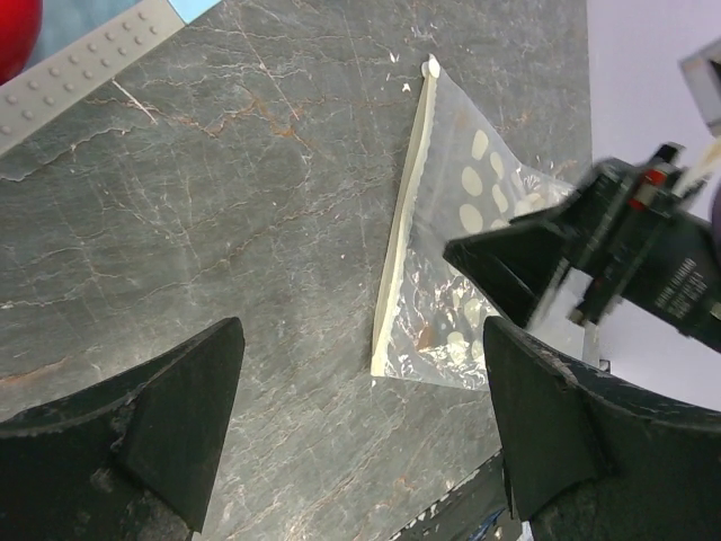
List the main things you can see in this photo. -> There is a clear zip-style plastic bag with pale dots, part of a shiny red object, a grey studded strip, and black gripper parts.
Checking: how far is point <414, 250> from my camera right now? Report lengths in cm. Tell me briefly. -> The camera depth at point <414, 250> is 35.7 centimeters.
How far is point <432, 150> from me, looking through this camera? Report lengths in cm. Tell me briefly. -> Point <432, 150> lies at roughly 37.6 centimeters from the camera.
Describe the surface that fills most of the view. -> It is a dark grey, marble-look surface with thin white and rusty-brown veins.
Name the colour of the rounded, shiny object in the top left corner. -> Red
